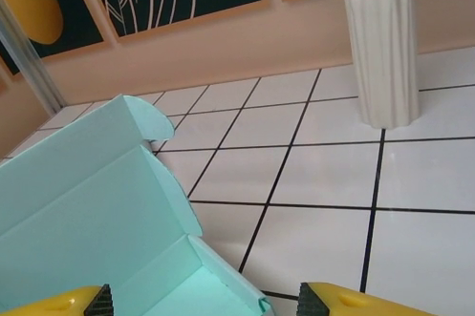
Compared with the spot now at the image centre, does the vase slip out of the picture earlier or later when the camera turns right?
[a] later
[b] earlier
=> [a] later
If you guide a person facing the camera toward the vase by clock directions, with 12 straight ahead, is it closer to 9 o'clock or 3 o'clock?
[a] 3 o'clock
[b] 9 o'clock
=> [b] 9 o'clock
